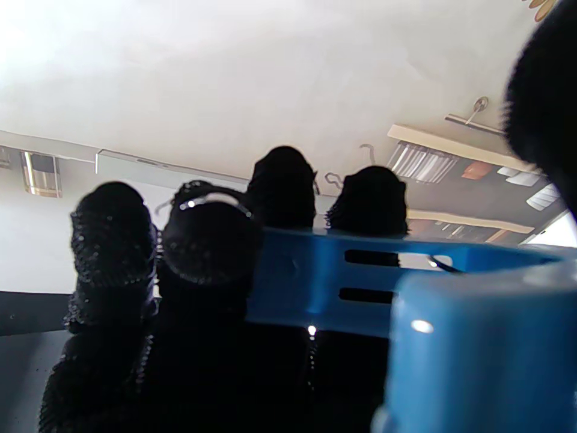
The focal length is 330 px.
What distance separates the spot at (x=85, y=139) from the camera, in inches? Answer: 22.2
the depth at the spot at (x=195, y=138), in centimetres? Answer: 61.0
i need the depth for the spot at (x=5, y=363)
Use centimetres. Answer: 183.4
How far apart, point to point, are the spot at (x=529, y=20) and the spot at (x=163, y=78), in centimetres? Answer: 65.3
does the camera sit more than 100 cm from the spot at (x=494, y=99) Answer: no
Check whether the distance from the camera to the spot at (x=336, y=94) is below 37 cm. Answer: no
